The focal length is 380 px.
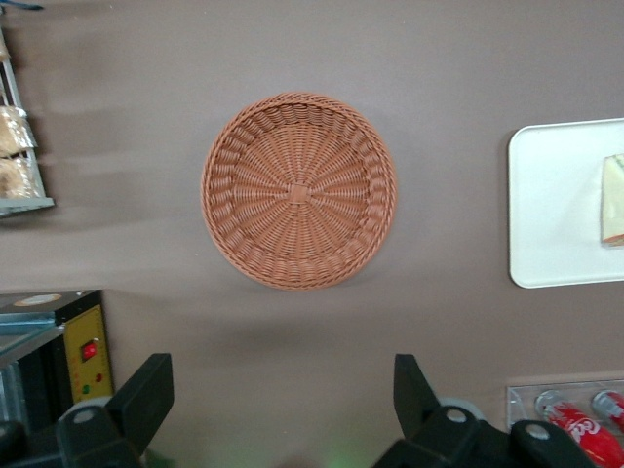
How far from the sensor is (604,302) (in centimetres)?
64.2

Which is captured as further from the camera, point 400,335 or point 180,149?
point 400,335

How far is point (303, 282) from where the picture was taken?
592 millimetres

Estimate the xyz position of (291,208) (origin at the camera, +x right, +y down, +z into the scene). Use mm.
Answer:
(-38, -50, 615)

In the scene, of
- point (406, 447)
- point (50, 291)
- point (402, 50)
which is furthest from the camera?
point (50, 291)

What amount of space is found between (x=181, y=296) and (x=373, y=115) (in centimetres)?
43.8

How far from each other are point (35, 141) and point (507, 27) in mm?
771

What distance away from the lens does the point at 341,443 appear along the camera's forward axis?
67.9 centimetres

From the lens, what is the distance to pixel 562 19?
582 mm

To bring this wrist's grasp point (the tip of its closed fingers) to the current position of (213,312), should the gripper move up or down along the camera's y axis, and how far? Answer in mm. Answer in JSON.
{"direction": "down", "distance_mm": 73}

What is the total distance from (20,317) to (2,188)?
7.95 inches

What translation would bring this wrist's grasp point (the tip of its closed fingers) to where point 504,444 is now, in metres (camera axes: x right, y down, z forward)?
(0.062, 0.002, -0.065)

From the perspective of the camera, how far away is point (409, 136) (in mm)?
606

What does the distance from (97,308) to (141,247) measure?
0.124 meters

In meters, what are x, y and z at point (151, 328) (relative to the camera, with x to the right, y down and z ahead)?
(-0.282, 0.154, 0.651)

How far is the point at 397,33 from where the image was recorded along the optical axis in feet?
1.921

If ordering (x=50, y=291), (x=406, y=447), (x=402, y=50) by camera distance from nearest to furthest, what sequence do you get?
(x=406, y=447) → (x=402, y=50) → (x=50, y=291)

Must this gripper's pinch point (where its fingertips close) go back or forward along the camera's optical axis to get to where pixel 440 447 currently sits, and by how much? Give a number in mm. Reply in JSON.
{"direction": "back", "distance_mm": 73}

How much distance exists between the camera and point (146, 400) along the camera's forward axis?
0.125 metres

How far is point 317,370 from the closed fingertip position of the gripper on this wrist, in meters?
0.528

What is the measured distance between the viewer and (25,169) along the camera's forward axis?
1.892ft

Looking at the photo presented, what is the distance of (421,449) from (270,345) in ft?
1.951

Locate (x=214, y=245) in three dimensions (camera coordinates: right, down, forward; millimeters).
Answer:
(-166, 10, 631)

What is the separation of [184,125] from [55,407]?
45.4 cm

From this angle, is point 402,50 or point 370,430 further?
point 370,430

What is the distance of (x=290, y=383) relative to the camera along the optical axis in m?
0.664
